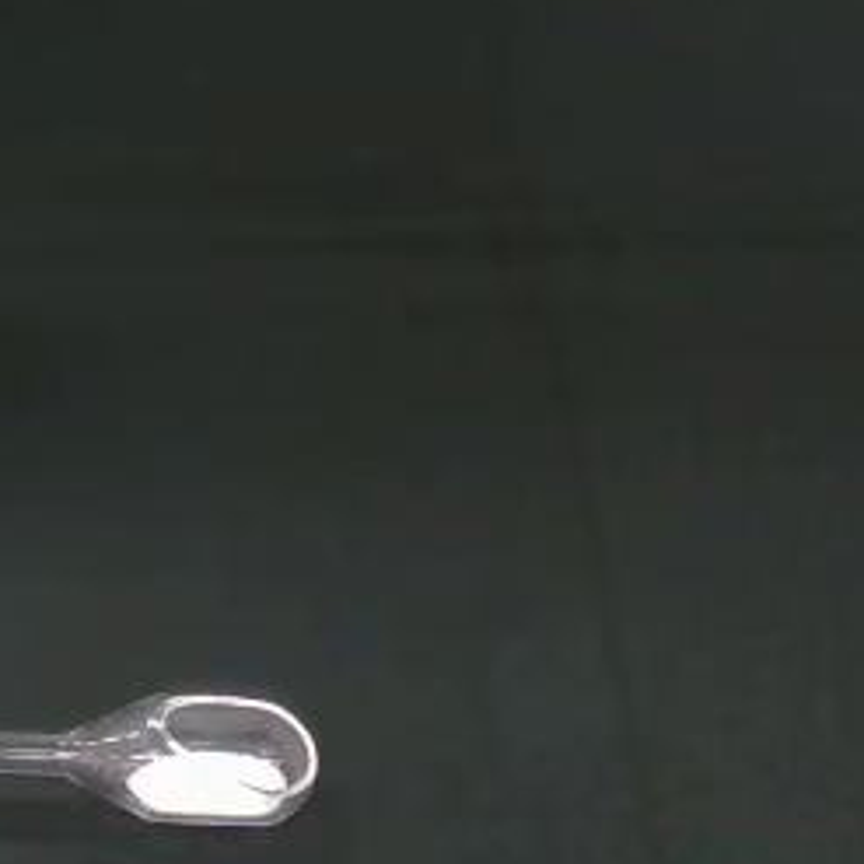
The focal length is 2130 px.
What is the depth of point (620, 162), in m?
0.85
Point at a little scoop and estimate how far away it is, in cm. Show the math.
Location: (204, 760)
Edge pixels: (127, 708), (127, 809)
Size in the image = 809 - 708 = 101 px
Physical size ~ 2.8 cm
Distance = focal length * physical size / size in the image = 2130 * 2.8 / 101 = 59.0 cm
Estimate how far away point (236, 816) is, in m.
0.60
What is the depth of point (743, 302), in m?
0.78
